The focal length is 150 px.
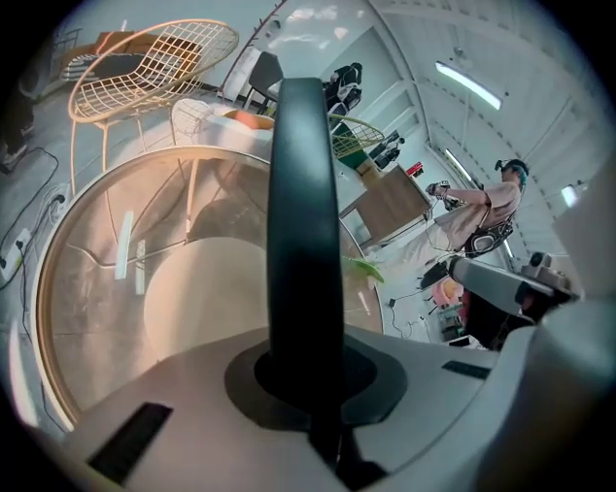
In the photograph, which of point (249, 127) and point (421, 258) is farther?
point (421, 258)

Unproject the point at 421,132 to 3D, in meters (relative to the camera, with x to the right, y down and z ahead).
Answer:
(3.594, -3.649, 3.264)

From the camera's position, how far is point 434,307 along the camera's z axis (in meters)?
2.186

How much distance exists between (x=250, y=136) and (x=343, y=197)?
4.997ft

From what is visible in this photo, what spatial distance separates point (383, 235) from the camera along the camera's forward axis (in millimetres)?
1206

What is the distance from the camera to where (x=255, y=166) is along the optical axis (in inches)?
12.74

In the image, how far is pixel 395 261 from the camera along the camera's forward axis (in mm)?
1117

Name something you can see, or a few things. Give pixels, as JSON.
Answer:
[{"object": "dark bar", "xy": [302, 221]}]

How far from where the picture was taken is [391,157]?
343.4cm

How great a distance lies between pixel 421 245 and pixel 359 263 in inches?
39.93

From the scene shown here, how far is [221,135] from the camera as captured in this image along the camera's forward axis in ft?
1.939

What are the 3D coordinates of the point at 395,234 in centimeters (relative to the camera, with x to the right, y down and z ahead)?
(88.8, -11.9, 135.1)

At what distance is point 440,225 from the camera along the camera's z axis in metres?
0.858

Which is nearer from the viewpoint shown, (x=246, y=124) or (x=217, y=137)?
(x=217, y=137)

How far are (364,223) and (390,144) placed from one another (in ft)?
12.809

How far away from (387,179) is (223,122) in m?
1.260

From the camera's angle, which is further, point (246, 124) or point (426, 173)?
point (426, 173)

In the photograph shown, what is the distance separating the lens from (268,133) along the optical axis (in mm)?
775
